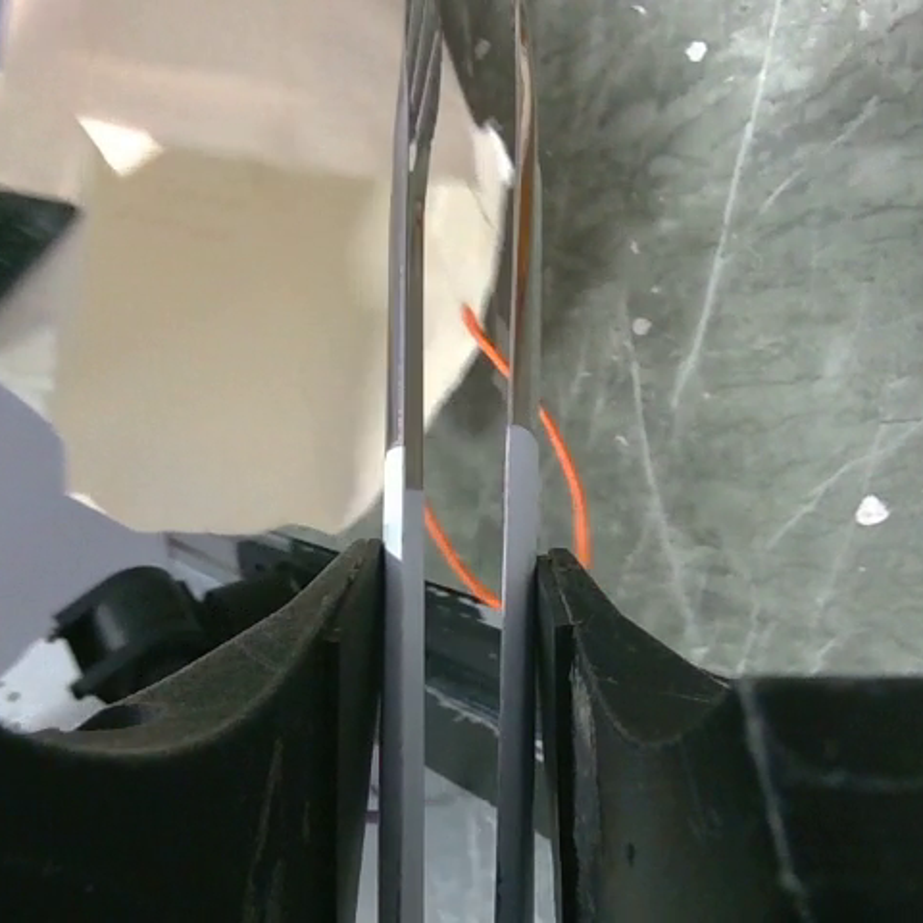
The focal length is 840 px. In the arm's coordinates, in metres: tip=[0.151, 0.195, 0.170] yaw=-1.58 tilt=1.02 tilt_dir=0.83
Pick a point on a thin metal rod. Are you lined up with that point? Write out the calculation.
Thin metal rod: pixel (406, 673)
Spot straight below the gripper: (900, 429)
Gap right in the picture ≈ 0.018 m (measured in the arm's xy plane; from this camera angle, the point appears left of the landing spot)
Gap up in the picture ≈ -0.006 m
Picture right, in the arm's axes = (cos(yaw), sin(yaw)) = (cos(-1.58), sin(-1.58)) = (-0.009, -1.000)
Picture up, in the arm's axes = (-sin(yaw), cos(yaw)) = (1.000, -0.009)
Move = gap right * picture right + gap up * picture up = 0.018 * (-0.009, -1.000) + (-0.006) * (1.000, -0.009) = (-0.006, -0.018) m
New position = tip + move = (0.151, 0.195) + (-0.006, -0.018) = (0.145, 0.177) m
Length of the move = sqrt((-0.006)^2 + (-0.018)^2) = 0.019 m
Lined up (within 0.02 m)? 0.019 < 0.02, so yes
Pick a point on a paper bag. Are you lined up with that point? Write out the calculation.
Paper bag: pixel (214, 408)
Spot straight below the gripper: (900, 429)
Gap right in the picture ≈ -0.213 m
Gap up in the picture ≈ -0.012 m (measured in the arm's xy plane; from this camera angle, the point appears above the landing spot)
Picture right, in the arm's axes = (cos(yaw), sin(yaw)) = (cos(-1.58), sin(-1.58)) = (-0.009, -1.000)
Picture up, in the arm's axes = (-sin(yaw), cos(yaw)) = (1.000, -0.009)
Move = gap right * picture right + gap up * picture up = -0.213 * (-0.009, -1.000) + (-0.012) * (1.000, -0.009) = (-0.010, 0.213) m
New position = tip + move = (0.151, 0.195) + (-0.010, 0.213) = (0.141, 0.408) m
Length of the move = sqrt((-0.010)^2 + 0.213^2) = 0.213 m
Lined up (within 0.02 m)? 0.213 >= 0.02, so no
